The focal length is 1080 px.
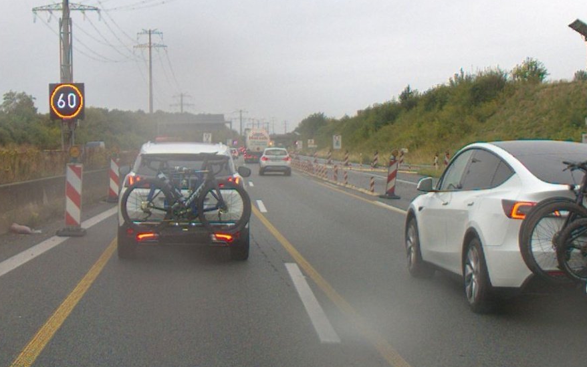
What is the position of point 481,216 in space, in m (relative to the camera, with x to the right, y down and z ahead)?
(1.80, 0.30, 10.65)

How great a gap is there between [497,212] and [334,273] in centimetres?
373

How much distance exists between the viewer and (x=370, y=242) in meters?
17.9

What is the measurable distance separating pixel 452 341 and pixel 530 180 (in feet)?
5.82

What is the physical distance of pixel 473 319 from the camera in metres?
10.0

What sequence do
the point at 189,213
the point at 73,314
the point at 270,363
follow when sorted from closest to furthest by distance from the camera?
the point at 270,363 < the point at 73,314 < the point at 189,213

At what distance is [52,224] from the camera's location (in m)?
20.7

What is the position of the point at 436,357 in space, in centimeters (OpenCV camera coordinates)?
(106, 123, 826)

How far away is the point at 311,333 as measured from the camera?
911cm

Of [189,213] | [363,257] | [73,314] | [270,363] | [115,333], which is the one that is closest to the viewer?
[270,363]

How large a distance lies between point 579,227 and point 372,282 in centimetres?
378

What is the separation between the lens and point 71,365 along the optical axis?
7.49 meters

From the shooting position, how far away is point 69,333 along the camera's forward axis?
8731 mm

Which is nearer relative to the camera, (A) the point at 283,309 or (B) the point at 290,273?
(A) the point at 283,309

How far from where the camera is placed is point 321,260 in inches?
594

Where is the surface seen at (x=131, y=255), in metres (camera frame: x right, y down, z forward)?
(-2.01, 0.86, 13.31)

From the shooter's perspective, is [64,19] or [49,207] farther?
[64,19]

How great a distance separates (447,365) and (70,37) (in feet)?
93.2

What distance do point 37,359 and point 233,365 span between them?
1.44 metres

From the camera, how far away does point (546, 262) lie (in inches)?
366

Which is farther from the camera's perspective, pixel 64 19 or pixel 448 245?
pixel 64 19

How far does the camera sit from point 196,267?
44.3ft

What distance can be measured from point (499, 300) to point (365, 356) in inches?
82.1
